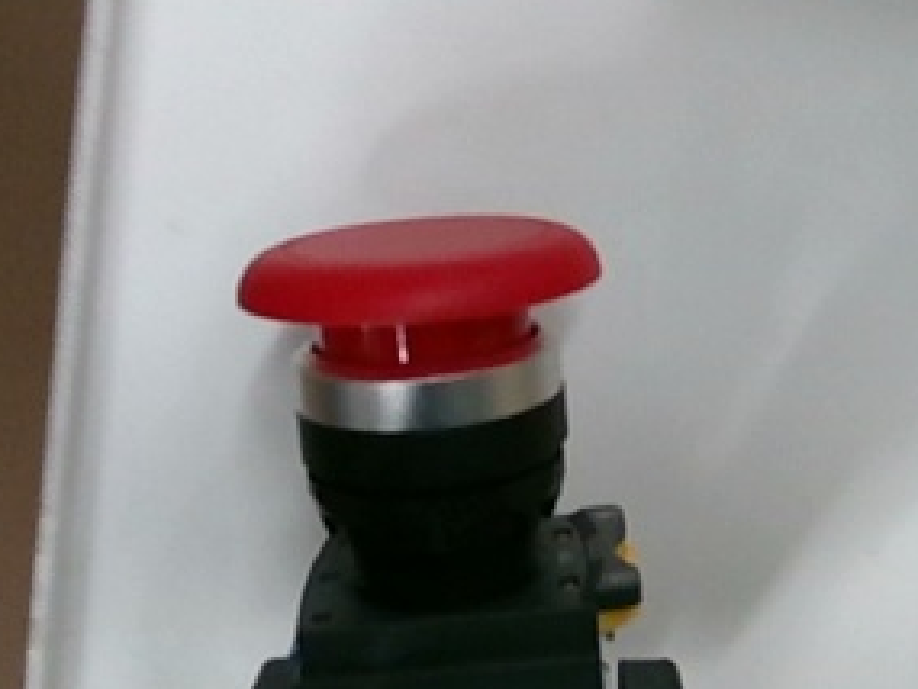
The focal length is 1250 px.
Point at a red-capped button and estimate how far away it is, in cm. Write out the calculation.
Location: (433, 294)
Opposite edges: (257, 314), (593, 279)
Apparent span = sqrt((593 - 257)^2 + (314 - 279)^2) = 338 px
Actual span ≈ 3.7 cm
Depth = focal length * actual span / apparent span = 1250 * 3.7 / 338 = 13.7 cm
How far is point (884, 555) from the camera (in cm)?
27.1
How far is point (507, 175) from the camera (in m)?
0.25
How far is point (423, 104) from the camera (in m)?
0.24
